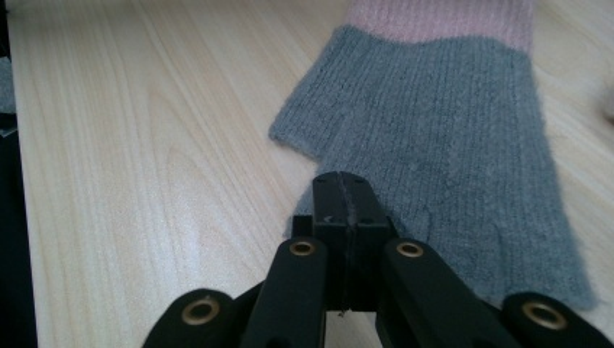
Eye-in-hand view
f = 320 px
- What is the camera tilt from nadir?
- about 27 degrees
